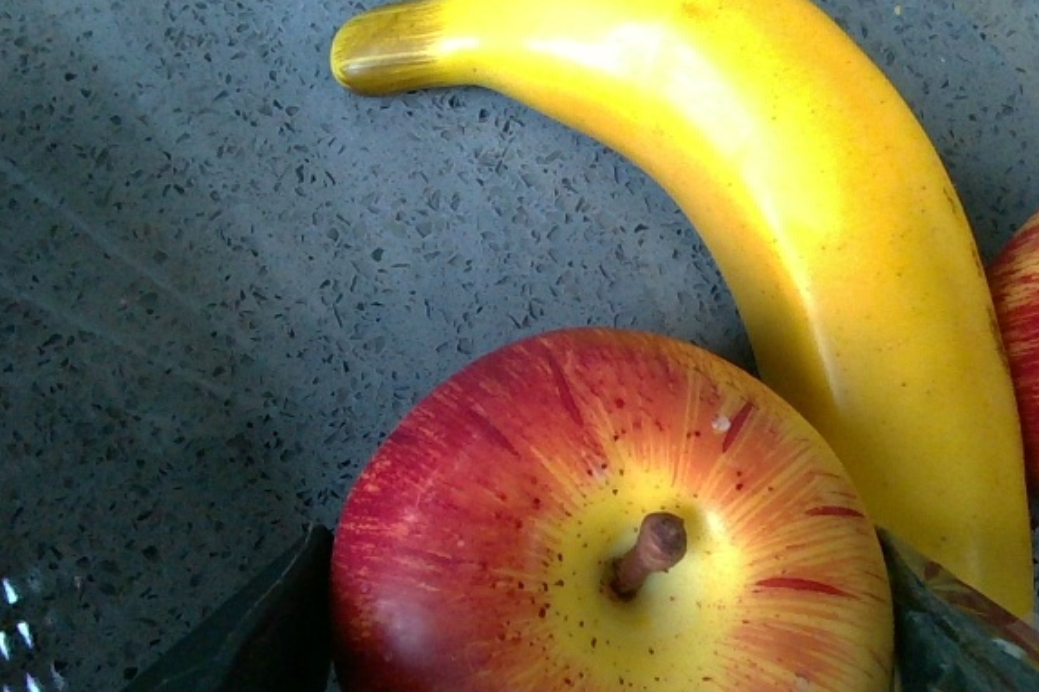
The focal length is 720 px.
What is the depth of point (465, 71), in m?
0.14
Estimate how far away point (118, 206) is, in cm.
14.5
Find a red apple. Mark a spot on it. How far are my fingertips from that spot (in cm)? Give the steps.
Where the fingertips would meet: pixel (590, 553), depth: about 10.2 cm
Red apple: pixel (523, 687), depth: about 7.4 cm
Forward = object depth - fingertip depth = 7.4 - 10.2 = -2.8 cm
Right of the fingertips: about -0.9 cm
Down from the fingertips: about 0.8 cm
Total distance = sqrt(forward^2 + right^2 + down^2) = sqrt((-2.8)^2 + (-0.9)^2 + 0.8^2) = 3.0 cm
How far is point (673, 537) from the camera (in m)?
0.08
